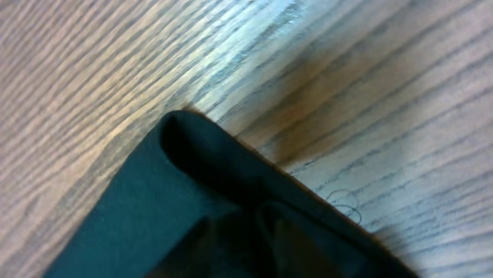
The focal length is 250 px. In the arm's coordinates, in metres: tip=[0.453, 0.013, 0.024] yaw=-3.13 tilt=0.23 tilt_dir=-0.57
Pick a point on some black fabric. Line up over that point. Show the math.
Black fabric: at (240, 205)
Spot straight below the gripper: (254, 197)
Offset right in the image ≈ -0.006 m
Offset up in the image ≈ -0.005 m
Image right, in the arm's axes = (cos(yaw), sin(yaw)) = (cos(-3.13), sin(-3.13)) = (-1.000, -0.012)
Image up, in the arm's axes = (-sin(yaw), cos(yaw)) = (0.012, -1.000)
Move = offset right * image right + offset up * image up = -0.006 * (-1.000, -0.012) + (-0.005) * (0.012, -1.000) = (0.006, 0.005) m
Target = tip + move = (0.453, 0.013) + (0.006, 0.005) = (0.459, 0.018) m
Distance to move = sqrt(0.006^2 + 0.005^2) = 0.008 m
Already lined up (within 0.02 m)? 0.008 < 0.02, so yes
